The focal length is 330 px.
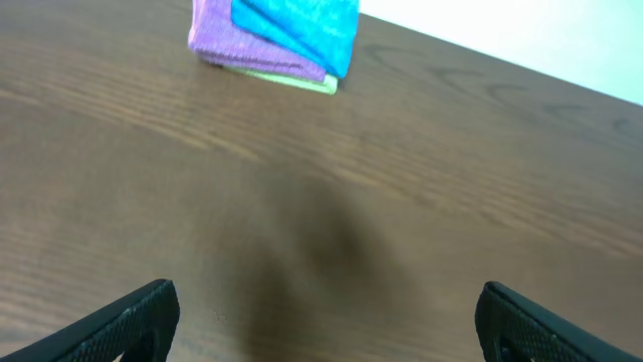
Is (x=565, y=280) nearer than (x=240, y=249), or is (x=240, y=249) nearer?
(x=240, y=249)

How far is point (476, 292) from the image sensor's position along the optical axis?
311 millimetres

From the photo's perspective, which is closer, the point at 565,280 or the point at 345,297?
the point at 345,297

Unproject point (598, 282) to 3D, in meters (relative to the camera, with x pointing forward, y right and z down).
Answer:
(0.354, 0.301, 0.110)

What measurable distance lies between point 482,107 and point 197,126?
39.4 cm

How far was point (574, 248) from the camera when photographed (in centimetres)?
37.1

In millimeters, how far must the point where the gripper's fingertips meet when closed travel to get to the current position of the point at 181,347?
189

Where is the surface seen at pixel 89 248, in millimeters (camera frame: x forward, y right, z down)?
(250, -181, 52)

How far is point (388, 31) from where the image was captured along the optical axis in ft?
1.734

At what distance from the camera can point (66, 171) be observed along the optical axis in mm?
278

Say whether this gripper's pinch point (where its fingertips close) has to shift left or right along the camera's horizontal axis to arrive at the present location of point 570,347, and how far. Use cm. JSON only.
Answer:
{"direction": "right", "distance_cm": 4.7}

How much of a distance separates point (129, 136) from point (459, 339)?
0.355 metres

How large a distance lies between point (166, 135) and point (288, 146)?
12.2cm

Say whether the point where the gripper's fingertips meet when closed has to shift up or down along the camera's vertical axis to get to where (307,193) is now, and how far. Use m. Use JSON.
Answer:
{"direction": "up", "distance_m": 0.022}

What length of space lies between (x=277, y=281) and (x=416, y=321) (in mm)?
125

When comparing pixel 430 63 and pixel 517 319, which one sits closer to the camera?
pixel 517 319

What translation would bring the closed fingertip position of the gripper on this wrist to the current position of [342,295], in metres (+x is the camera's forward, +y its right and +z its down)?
(0.183, 0.016, 0.063)

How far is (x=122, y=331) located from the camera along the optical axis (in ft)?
0.233

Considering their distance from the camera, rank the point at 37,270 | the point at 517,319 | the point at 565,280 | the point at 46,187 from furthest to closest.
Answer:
the point at 565,280 → the point at 46,187 → the point at 37,270 → the point at 517,319

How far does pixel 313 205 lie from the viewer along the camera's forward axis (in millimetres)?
319

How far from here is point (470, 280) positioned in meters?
0.317

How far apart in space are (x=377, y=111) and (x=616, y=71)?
1.650ft

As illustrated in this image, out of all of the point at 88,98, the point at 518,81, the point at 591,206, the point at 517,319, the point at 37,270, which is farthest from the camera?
the point at 518,81

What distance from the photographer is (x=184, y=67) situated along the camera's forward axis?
1.227ft

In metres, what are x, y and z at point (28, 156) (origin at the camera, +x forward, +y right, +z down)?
(0.276, -0.253, -0.022)

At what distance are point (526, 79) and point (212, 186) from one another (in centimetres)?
54.6

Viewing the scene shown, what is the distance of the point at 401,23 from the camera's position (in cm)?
55.2
